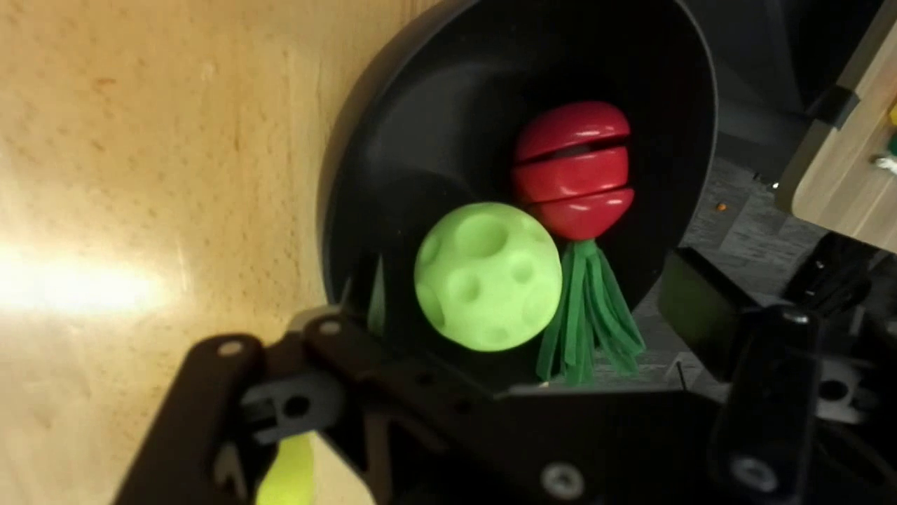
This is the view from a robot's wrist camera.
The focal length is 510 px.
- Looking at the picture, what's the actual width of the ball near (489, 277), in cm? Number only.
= 6.3
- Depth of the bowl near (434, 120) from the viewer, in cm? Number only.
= 22.3
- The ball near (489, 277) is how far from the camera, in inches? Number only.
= 8.0
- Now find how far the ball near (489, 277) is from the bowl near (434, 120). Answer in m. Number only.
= 0.074
